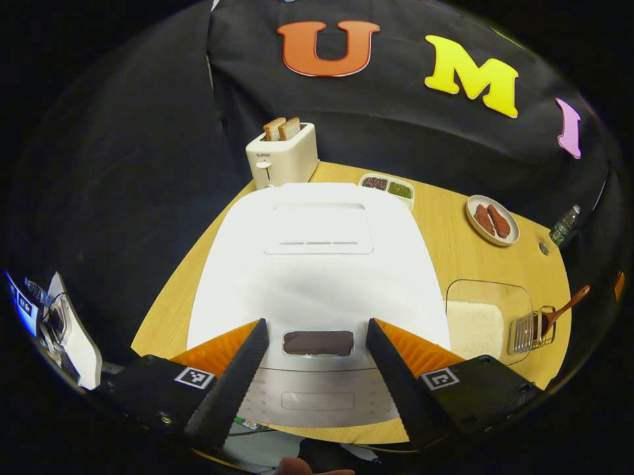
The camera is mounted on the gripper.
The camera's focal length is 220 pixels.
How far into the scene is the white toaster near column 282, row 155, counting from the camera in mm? Maybe 388 millimeters.
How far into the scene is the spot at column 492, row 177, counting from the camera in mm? Maybe 532 millimeters.
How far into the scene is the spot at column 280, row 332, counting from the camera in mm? Maybe 140 millimeters.
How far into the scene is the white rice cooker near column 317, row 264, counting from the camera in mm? Maybe 176 millimeters.
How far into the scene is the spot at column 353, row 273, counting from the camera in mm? Maybe 170 millimeters.
